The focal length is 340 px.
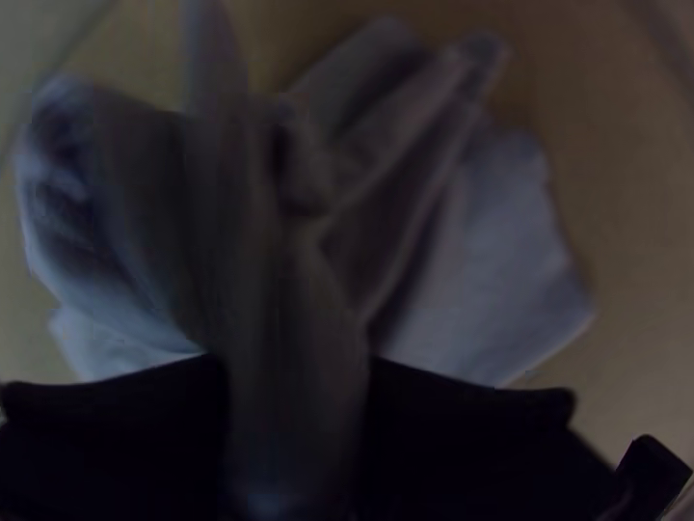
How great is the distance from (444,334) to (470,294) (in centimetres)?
2.3

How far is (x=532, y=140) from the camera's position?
0.517 feet

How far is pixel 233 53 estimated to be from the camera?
0.170 m

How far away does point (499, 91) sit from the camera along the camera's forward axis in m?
0.156

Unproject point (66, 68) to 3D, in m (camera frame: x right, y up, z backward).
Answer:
(-0.253, 0.189, -0.191)

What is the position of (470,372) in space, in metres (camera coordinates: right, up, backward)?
(0.066, -0.057, -0.158)

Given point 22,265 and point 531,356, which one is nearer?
point 531,356

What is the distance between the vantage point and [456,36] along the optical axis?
15.9 cm

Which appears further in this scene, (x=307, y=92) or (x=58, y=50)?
(x=58, y=50)

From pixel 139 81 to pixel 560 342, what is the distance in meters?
0.324

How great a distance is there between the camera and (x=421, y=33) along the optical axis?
16.0 cm

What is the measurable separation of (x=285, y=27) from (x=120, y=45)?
15.2cm

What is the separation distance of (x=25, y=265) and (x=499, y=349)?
0.408 meters

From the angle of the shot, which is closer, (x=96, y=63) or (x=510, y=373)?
(x=510, y=373)

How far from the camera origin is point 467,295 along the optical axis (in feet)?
0.517

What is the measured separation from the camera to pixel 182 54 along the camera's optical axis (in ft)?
0.575

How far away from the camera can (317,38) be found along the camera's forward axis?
16.8 centimetres

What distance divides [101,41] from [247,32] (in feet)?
0.528

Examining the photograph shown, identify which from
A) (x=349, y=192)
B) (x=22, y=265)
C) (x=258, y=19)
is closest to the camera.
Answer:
(x=349, y=192)

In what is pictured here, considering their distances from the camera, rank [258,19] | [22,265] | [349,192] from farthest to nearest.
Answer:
[22,265] → [258,19] → [349,192]

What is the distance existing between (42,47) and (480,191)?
0.375m

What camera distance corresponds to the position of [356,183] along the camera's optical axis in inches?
5.75

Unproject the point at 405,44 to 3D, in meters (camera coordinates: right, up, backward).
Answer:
(0.037, 0.117, -0.154)
